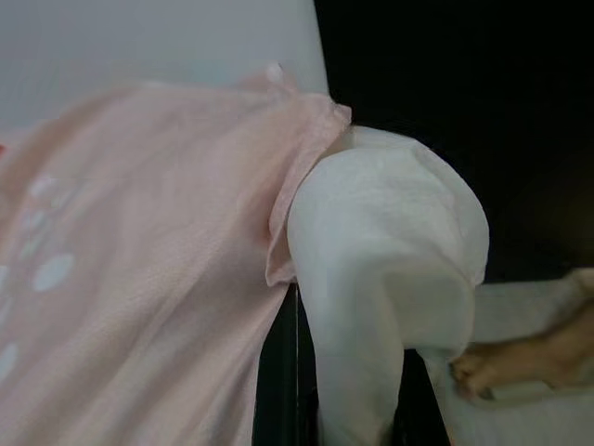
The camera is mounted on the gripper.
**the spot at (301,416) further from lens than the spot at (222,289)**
No.

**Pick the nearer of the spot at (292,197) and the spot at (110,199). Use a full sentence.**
When the spot at (292,197) and the spot at (110,199) are compared by distance to the camera, the closer is the spot at (292,197).

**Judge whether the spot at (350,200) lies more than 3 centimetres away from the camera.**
Yes.

